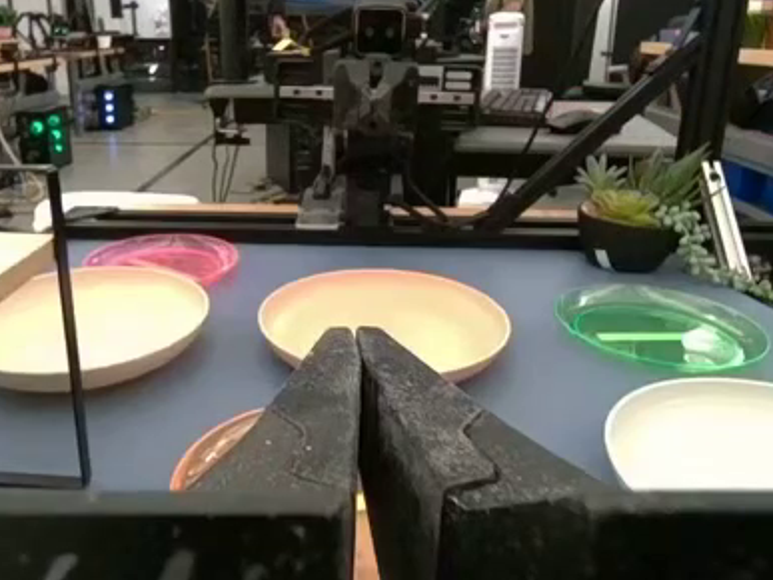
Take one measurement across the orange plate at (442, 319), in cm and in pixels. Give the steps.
Real size ≈ 19.7 cm
Edges: (261, 309), (509, 334)
Size in the image = sqrt((509 - 261)^2 + (334 - 309)^2) = 249 px
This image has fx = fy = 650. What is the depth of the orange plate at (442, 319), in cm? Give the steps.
Distance = focal length * real size / size in the image = 650 * 19.7 / 249 = 51.4 cm
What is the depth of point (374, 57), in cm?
58.8
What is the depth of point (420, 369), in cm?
8.6
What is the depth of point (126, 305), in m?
0.570
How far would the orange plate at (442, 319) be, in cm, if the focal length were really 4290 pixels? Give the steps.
Distance = focal length * real size / size in the image = 4290 * 19.7 / 249 = 339.4 cm
